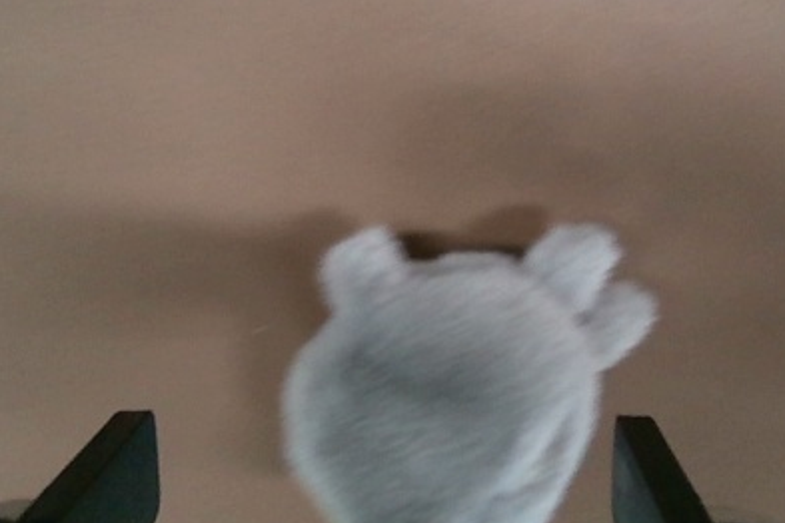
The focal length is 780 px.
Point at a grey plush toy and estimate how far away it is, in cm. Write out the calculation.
Position in the image: (442, 396)
Edges: (310, 341), (571, 476)
Span in pixels = √((571 − 310)² + (476 − 341)²) = 294 px
True span ≈ 7.8 cm
Distance = focal length × true span ÷ span in pixels = 780 × 7.8 ÷ 294 = 20.7 cm
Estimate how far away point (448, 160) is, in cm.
23.5
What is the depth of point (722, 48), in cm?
24.3
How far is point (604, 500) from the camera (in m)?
0.27
